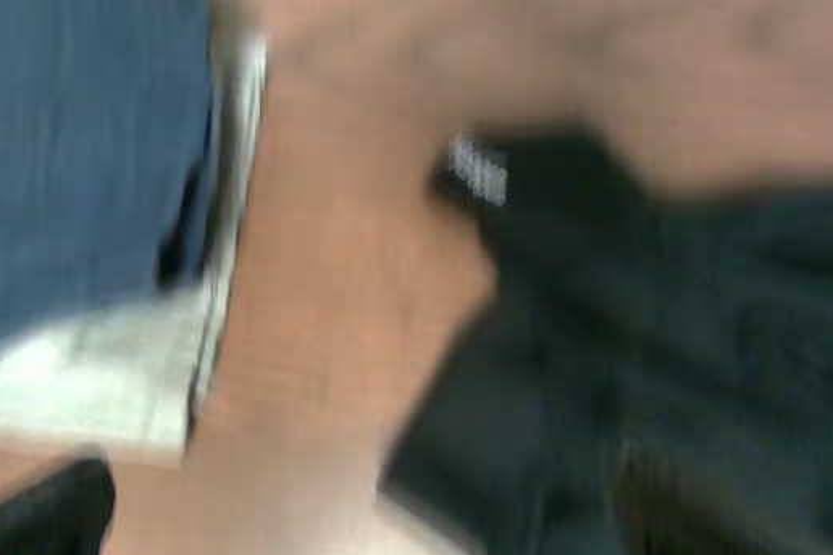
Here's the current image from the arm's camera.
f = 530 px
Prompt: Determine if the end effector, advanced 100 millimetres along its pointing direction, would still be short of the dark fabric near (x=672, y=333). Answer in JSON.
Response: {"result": true}

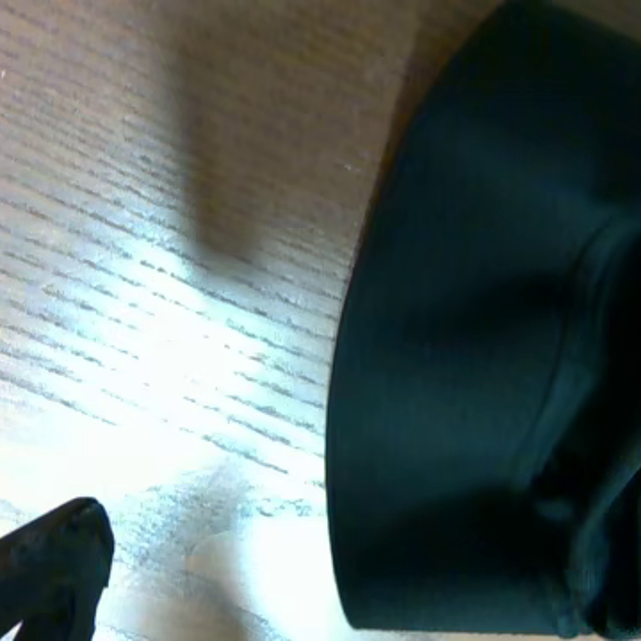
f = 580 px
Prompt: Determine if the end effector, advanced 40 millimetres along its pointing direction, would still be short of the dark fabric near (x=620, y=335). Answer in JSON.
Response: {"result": true}

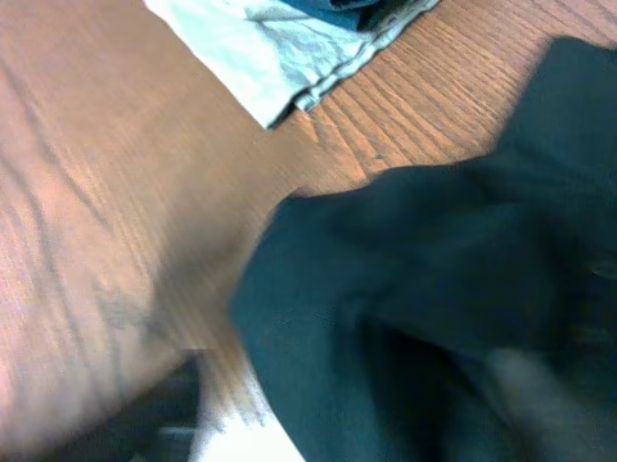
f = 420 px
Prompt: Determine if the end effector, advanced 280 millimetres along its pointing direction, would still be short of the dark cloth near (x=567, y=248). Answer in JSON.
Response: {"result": false}

